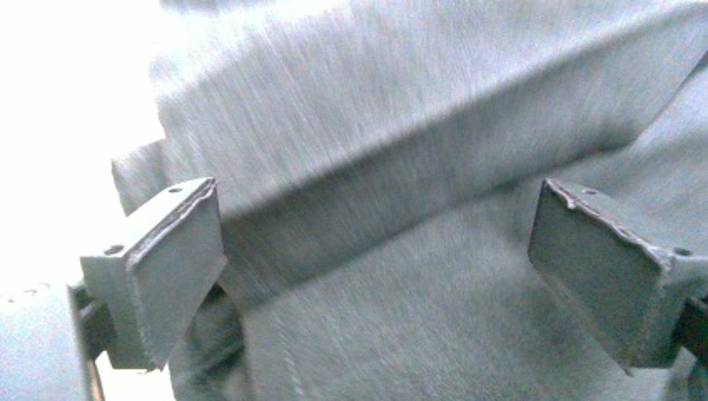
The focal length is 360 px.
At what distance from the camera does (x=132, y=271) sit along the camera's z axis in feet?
0.215

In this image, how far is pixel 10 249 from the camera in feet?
0.506

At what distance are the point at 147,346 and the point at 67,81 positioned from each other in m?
0.203

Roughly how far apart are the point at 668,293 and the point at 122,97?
241 millimetres

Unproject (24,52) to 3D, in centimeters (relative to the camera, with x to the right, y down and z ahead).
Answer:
(-19.1, -8.6, 20.9)

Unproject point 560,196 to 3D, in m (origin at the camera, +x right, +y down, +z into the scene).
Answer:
(0.050, -0.001, 0.088)

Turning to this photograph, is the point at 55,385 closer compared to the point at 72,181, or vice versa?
the point at 55,385

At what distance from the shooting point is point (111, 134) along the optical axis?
18.8cm

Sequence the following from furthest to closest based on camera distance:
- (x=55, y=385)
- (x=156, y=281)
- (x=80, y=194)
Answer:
(x=80, y=194) > (x=156, y=281) > (x=55, y=385)

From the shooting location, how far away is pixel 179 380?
0.119 m

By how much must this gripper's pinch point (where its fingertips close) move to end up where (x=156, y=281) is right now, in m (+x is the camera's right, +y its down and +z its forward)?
(-0.044, 0.021, -0.036)

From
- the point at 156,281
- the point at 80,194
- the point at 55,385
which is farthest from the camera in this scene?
the point at 80,194

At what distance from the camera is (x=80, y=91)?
200mm

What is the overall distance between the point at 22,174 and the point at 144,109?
6.3cm

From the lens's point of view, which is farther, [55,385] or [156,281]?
[156,281]

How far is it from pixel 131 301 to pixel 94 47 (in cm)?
22.0

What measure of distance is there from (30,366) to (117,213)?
0.136m

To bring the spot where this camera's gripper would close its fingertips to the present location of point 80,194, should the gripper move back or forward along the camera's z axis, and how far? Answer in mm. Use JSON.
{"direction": "forward", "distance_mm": 62}

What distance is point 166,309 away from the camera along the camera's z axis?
2.98 inches

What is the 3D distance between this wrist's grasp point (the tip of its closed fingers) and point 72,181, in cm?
15.5

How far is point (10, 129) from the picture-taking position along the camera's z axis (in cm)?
18.3

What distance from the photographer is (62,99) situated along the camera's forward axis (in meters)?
0.196

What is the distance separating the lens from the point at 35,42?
0.701 ft

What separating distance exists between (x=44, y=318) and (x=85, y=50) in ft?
0.726

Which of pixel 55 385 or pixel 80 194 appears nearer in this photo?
pixel 55 385

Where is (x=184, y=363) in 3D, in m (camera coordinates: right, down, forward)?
(-0.057, 0.055, 0.121)
